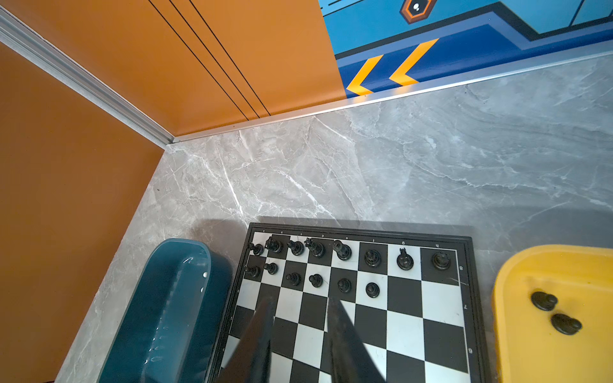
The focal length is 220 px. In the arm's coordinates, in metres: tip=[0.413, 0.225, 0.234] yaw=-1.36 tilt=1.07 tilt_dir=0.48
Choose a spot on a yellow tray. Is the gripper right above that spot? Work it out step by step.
Yellow tray: pixel (531, 358)
Spot straight below the gripper: (371, 316)
Error right in the image ~ 0.134 m
Error up in the image ~ -0.033 m
Image right, in the arm's axes = (cos(yaw), sin(yaw)) = (cos(-1.36), sin(-1.36)) = (0.209, -0.978)
Image up, in the arm's axes = (-sin(yaw), cos(yaw)) = (0.978, 0.209)
Move = error right * image right + error up * image up = 0.134 * (0.209, -0.978) + (-0.033) * (0.978, 0.209) = (-0.004, -0.138) m
New position = tip + move = (0.413, 0.225) + (-0.004, -0.138) = (0.409, 0.087) m
Distance to move = sqrt((-0.004)**2 + (-0.138)**2) = 0.138 m
Lined up (within 0.02 m)? 0.138 >= 0.02, so no
